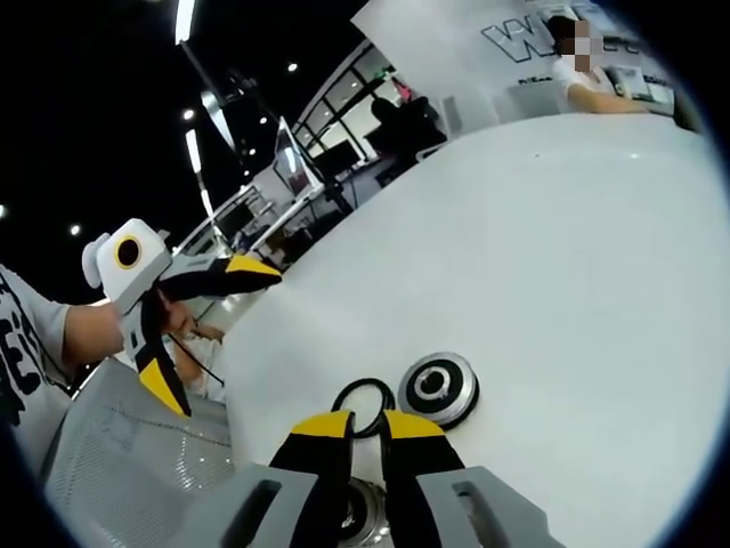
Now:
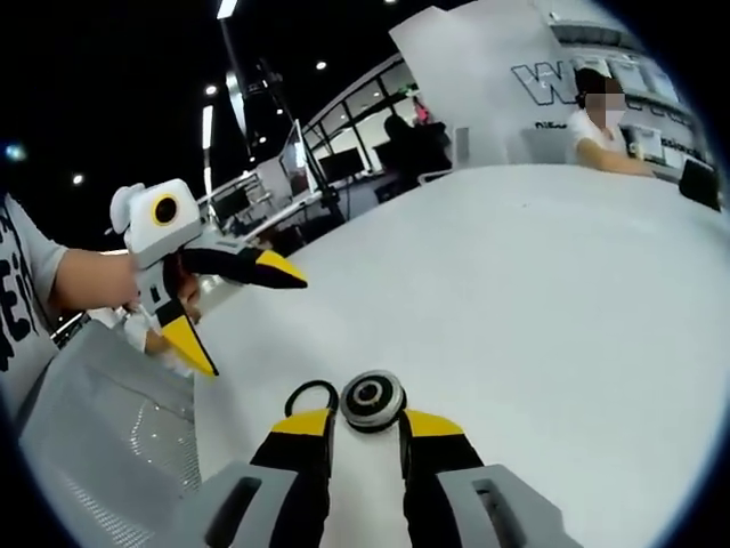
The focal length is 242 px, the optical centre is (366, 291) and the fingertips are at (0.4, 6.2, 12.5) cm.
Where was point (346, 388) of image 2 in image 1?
[403, 382]
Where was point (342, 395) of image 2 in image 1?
[400, 391]
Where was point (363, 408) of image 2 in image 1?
[429, 402]
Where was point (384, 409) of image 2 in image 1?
[457, 400]
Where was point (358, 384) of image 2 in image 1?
[417, 374]
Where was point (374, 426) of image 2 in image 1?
[448, 423]
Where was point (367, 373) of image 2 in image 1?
[424, 360]
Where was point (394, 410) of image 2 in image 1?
[469, 399]
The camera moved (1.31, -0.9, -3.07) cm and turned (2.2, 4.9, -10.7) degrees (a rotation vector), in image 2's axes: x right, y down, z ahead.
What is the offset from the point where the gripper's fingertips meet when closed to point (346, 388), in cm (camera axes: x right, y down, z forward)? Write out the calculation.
Match in image 1: (403, 382)
Lens distortion: too large to triangulate
Depth by eye ~ 15.7 cm
Right of the camera ~ -1.4 cm
Down from the camera ~ 6.7 cm
Offset = (right, down, depth) - fingertips = (-1.4, 6.7, 15.7) - (0.4, 6.2, 12.5) = (-1.8, 0.5, 3.2) cm
Is that point where the fingertips would close? no
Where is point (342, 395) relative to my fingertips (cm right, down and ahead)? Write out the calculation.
Match in image 1: (400, 391)
Lens distortion: too large to triangulate
Depth by eye ~ 15.2 cm
Right of the camera ~ -1.6 cm
Down from the camera ~ 7.0 cm
Offset = (right, down, depth) - fingertips = (-1.6, 7.0, 15.2) - (0.4, 6.2, 12.5) = (-2.0, 0.8, 2.7) cm
Is that point where the fingertips would close? no
